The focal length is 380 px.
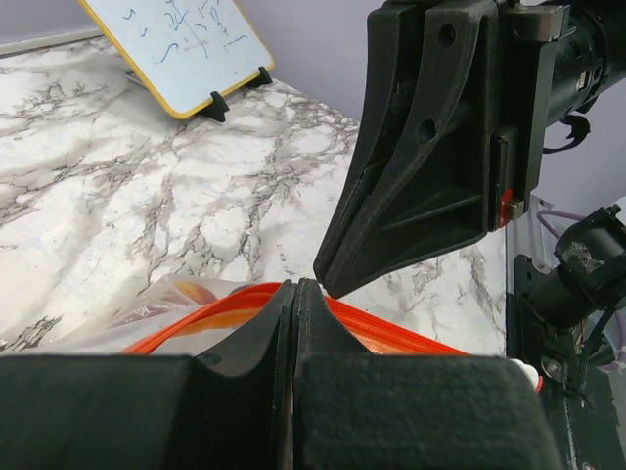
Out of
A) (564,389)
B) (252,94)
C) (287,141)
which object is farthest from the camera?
(252,94)

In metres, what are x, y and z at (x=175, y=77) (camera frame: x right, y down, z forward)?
(-0.179, -0.206, 0.484)

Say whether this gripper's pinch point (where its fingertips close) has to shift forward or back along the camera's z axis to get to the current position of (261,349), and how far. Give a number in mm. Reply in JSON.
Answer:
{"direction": "back", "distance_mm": 69}

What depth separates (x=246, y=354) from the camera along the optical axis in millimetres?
77

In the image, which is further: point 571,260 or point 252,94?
point 252,94

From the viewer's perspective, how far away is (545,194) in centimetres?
69.3

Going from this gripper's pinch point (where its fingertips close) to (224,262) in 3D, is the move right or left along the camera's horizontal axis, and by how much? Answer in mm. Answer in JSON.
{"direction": "left", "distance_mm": 83}

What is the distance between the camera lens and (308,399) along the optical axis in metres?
0.031

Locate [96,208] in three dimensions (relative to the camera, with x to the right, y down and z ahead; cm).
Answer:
(-21.4, -3.1, 36.9)

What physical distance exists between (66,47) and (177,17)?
173mm

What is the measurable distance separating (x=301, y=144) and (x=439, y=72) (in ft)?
1.478

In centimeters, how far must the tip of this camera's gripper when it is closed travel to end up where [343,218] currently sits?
4.1

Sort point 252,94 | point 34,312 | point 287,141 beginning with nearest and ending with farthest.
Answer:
point 34,312
point 287,141
point 252,94

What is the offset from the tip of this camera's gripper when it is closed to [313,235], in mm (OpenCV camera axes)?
(3, -24, 297)

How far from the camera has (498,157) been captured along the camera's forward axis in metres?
0.156

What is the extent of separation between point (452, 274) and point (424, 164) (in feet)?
1.157

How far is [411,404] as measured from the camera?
3.1 centimetres

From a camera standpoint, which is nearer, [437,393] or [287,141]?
[437,393]

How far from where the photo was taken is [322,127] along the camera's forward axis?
0.633 meters

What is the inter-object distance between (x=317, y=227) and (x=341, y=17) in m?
0.401

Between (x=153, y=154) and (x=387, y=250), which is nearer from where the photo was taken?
(x=387, y=250)

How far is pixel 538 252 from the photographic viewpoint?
584 millimetres

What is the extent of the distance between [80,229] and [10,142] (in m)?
0.141

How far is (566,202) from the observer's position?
68.4 cm

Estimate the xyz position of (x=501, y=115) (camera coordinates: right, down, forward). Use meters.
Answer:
(0.073, -0.049, 0.150)

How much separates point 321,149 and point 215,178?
0.632 feet

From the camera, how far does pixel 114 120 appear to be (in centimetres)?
46.9
